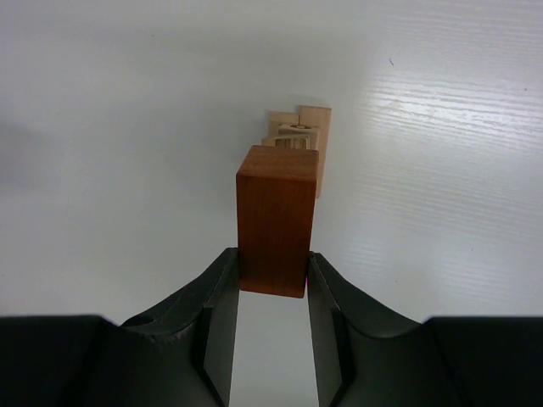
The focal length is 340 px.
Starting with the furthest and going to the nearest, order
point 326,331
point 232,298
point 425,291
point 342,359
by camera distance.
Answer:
point 425,291 → point 232,298 → point 326,331 → point 342,359

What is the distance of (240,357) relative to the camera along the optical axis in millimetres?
382

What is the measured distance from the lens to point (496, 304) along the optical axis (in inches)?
11.83

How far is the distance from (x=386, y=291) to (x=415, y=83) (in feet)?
0.612

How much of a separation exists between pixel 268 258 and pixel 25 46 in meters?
0.336

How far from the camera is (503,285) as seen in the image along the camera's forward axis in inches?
11.55

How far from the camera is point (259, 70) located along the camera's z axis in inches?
10.82

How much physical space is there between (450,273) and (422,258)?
2.8 centimetres

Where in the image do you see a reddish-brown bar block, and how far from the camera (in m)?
(277,220), 0.128 m

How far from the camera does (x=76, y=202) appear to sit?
0.355 m

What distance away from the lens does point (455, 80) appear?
0.819 ft

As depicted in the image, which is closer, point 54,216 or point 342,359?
point 342,359

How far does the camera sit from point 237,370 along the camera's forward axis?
0.389 metres

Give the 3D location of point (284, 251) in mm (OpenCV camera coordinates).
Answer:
(3, 18, 135)

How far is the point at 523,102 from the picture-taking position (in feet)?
0.806

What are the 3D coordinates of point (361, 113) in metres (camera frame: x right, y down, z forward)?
(0.068, -0.077, 0.270)

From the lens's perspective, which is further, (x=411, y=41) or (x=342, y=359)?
(x=411, y=41)

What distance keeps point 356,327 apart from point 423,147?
0.242 m
